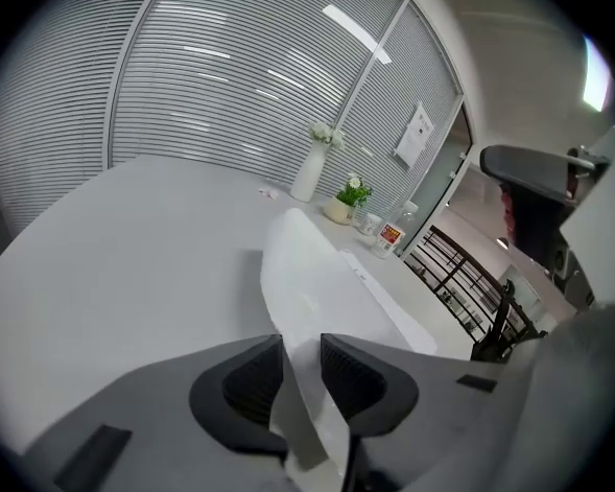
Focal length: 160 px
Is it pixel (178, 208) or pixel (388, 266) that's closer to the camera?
pixel (178, 208)
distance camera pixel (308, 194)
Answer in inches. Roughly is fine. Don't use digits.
twenty-six inches
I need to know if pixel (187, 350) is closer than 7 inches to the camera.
yes
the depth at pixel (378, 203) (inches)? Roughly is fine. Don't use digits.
fifty-four inches
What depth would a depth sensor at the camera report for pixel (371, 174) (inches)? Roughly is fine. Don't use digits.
forty-five inches
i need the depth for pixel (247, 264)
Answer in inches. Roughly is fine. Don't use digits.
nine inches
